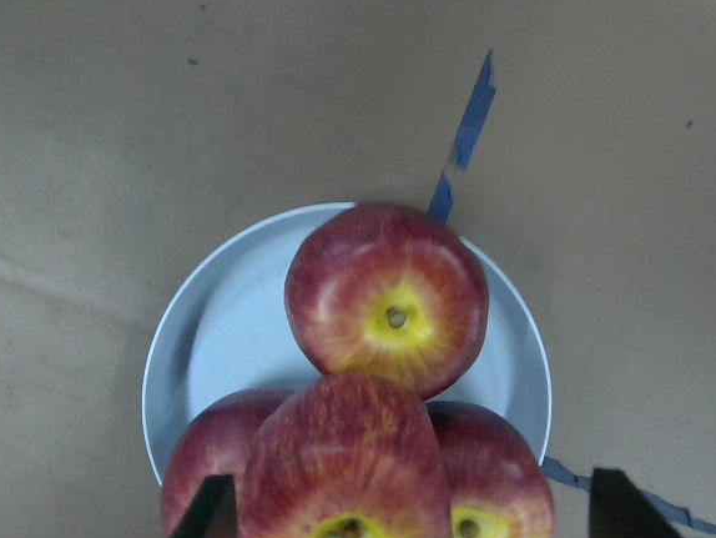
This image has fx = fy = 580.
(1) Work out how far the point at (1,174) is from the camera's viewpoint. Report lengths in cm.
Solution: Its depth is about 26.5 cm.
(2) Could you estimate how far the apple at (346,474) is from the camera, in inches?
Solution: 5.9 in or so.
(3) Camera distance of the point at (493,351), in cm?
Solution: Close to 26.8 cm.
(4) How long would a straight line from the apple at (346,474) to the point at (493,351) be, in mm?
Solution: Approximately 136 mm.
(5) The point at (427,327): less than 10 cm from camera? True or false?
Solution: false
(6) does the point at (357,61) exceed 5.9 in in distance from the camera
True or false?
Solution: true
